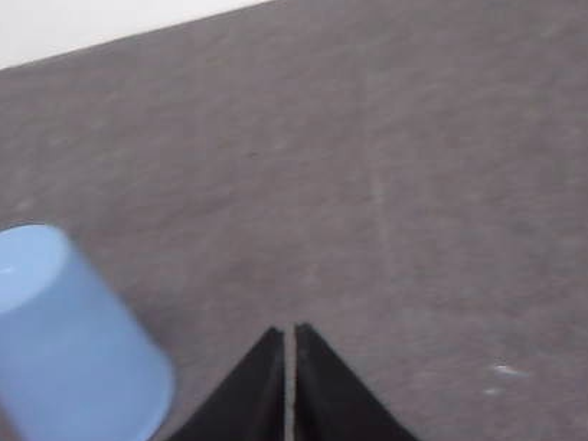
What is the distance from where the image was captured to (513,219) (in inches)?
15.80

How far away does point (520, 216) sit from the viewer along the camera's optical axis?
0.401 metres

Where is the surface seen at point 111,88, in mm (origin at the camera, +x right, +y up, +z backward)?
(-180, 130, -637)

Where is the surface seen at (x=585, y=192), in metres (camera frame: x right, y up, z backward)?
(0.180, 0.018, -0.406)

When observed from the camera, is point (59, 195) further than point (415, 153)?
Yes

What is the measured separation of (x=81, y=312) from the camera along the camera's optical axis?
29.7 centimetres

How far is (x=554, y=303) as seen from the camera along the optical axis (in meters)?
0.351

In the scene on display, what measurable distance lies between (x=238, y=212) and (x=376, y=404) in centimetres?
36.7

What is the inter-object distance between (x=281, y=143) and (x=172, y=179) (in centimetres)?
9.0

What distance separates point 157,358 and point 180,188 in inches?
6.53

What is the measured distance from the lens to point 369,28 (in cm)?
62.6

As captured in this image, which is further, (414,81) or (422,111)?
(414,81)

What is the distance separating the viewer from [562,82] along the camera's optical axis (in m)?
0.497

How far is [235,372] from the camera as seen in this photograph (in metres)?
0.106

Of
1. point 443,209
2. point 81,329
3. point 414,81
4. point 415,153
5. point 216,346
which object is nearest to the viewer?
point 81,329

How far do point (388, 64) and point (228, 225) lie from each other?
0.739 feet

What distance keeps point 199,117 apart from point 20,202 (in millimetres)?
161

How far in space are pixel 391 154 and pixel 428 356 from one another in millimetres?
176

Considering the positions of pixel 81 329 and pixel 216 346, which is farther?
pixel 216 346

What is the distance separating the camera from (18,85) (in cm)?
68.4

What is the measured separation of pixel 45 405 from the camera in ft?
0.995

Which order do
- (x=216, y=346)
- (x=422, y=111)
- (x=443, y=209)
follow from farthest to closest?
1. (x=422, y=111)
2. (x=443, y=209)
3. (x=216, y=346)

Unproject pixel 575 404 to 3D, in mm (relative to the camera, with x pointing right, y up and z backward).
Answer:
(130, -85, -308)
